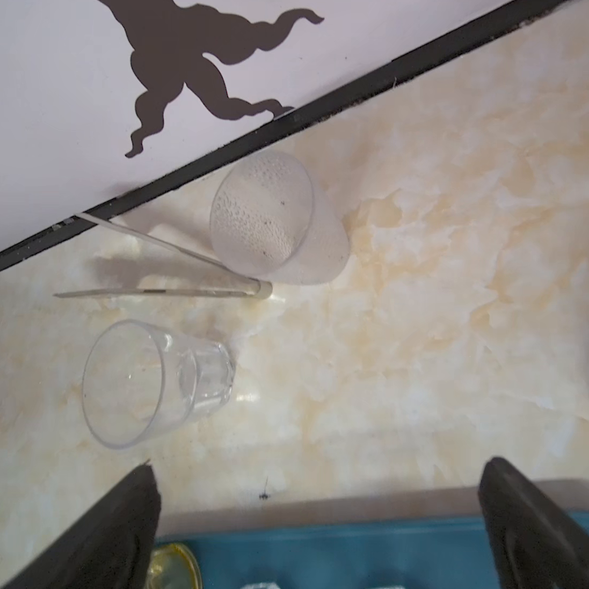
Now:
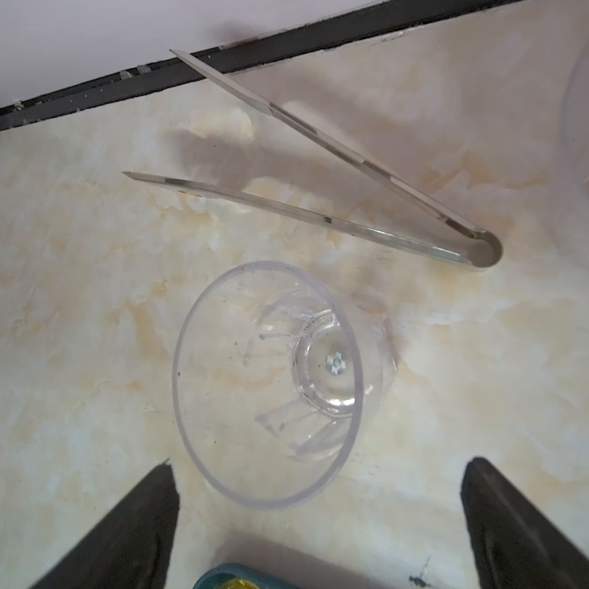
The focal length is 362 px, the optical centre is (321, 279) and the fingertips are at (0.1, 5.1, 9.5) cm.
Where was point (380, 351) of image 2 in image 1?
[220, 361]
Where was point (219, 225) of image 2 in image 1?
[126, 313]
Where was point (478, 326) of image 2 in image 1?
[270, 330]
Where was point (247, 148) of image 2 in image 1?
[137, 259]
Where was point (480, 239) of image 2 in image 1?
[261, 281]
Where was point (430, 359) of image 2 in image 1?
[250, 357]
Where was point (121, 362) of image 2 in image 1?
[71, 430]
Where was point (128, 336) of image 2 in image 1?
[74, 410]
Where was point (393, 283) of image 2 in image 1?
[226, 319]
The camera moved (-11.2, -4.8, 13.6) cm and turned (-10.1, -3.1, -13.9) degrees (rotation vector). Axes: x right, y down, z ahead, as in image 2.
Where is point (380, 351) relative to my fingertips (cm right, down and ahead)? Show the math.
Same point in image 1: (220, 361)
Lens distortion: small
Without the rotation = (220, 361) rotated by (10.1, 3.1, 13.9) degrees = (234, 272)
Parallax in x = 234 - 380 = -146 px
Pixels from centre = 234 - 321 = -87 px
Depth = (focal length * move right - pixels from centre * move ahead) / parallax = (362 * (-11.2) - (-87) * 13.6) / (-146) = (-4054.4 - (-1183.2)) / (-146) = -2871.2 / (-146) = 19.7 cm
Right of the camera ~ 3.2 cm
Down from the camera ~ 3.7 cm
Offset = (right, down, depth) - fingertips = (3.2, 3.7, 19.7) - (0.1, 5.1, 9.5) = (3.1, -1.4, 10.2) cm
Would the fingertips close on that exact spot? no
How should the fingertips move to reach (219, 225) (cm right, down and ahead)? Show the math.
Same point in image 1: (126, 313)
Lens distortion: small
Without the rotation = (126, 313) rotated by (10.1, 3.1, 13.9) degrees = (154, 205)
Parallax in x = 154 - 219 = -65 px
Pixels from centre = 154 - 321 = -167 px
Depth = (focal length * move right - pixels from centre * move ahead) / parallax = (362 * (-11.2) - (-167) * 13.6) / (-65) = (-4054.4 - (-2271.2)) / (-65) = -1783.2 / (-65) = 27.4 cm
Right of the camera ~ -7.7 cm
Down from the camera ~ -3.8 cm
Offset = (right, down, depth) - fingertips = (-7.7, -3.8, 27.4) - (0.1, 5.1, 9.5) = (-7.8, -8.9, 17.9) cm
Would the fingertips close on that exact spot? no
